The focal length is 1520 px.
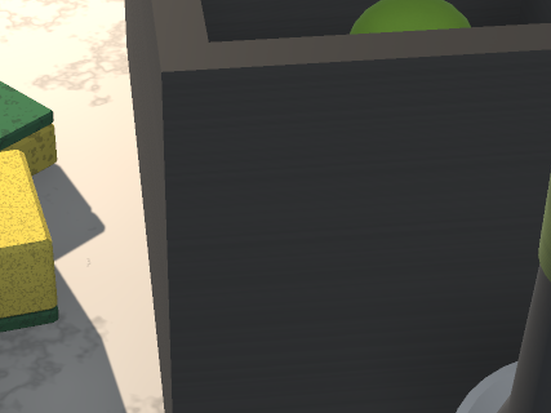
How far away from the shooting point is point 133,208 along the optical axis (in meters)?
0.62

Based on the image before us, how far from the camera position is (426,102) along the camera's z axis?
1.320ft

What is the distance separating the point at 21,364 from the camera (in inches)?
21.49

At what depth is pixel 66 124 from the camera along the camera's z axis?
0.67 m

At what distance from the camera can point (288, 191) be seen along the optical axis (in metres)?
0.41

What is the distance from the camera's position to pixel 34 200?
1.841ft
